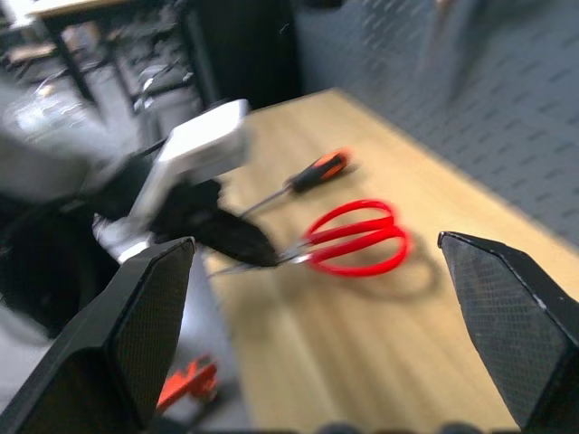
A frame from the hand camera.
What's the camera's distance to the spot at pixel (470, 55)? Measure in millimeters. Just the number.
329
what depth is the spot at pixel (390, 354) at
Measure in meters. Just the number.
0.25
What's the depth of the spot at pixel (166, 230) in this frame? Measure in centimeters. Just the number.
25
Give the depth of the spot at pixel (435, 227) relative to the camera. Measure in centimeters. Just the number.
34
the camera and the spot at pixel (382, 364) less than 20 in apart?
Yes.
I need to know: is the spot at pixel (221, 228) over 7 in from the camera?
Yes.
